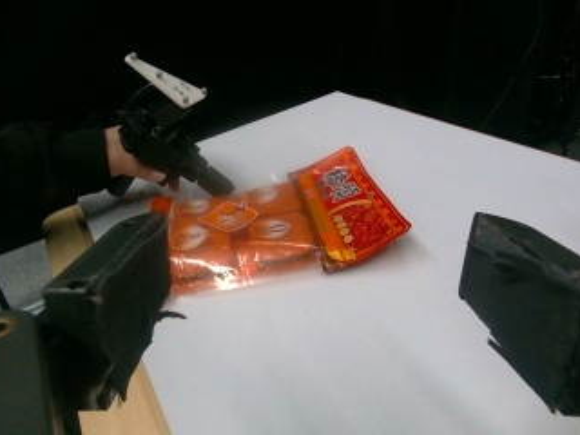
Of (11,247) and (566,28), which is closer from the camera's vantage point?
(11,247)

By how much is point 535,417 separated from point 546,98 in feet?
5.807

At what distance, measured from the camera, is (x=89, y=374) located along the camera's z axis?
0.213 ft

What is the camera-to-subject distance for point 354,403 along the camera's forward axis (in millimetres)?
258

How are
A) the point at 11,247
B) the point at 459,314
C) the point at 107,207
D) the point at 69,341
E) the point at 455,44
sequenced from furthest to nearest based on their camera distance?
the point at 455,44 > the point at 11,247 > the point at 107,207 > the point at 459,314 > the point at 69,341

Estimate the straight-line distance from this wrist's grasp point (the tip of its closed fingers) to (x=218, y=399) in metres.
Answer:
0.206

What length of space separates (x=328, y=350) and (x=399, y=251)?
128mm

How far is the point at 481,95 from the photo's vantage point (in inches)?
59.36

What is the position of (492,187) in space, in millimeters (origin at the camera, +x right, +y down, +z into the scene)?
(221, -33, 438)

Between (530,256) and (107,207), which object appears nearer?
(530,256)

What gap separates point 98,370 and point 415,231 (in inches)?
14.30

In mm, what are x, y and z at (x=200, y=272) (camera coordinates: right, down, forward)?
(-85, 52, 370)

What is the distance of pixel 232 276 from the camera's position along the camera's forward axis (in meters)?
0.369

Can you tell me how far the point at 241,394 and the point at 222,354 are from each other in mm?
39

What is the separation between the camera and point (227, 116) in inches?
52.63

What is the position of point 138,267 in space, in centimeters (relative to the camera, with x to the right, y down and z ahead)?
(-3.0, 1.0, 7.7)

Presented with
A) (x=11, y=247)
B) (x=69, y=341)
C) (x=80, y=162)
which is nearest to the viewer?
(x=69, y=341)

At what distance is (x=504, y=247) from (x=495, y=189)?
39.8 cm

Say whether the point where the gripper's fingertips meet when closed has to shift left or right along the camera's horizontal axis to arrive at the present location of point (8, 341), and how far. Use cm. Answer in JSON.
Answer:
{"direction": "left", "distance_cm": 4.6}

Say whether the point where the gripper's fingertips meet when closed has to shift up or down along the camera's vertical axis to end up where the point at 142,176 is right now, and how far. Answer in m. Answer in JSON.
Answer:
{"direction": "up", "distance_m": 0.052}

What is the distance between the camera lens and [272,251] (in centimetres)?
37.5

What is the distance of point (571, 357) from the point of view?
67mm

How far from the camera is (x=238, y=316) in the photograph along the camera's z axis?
33.0 centimetres

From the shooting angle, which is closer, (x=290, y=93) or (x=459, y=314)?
(x=459, y=314)

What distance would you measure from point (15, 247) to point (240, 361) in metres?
1.343

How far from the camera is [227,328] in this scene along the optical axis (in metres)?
0.321

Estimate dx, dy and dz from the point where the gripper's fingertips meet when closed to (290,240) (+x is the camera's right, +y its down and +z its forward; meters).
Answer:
(-0.004, 0.016, 0.270)
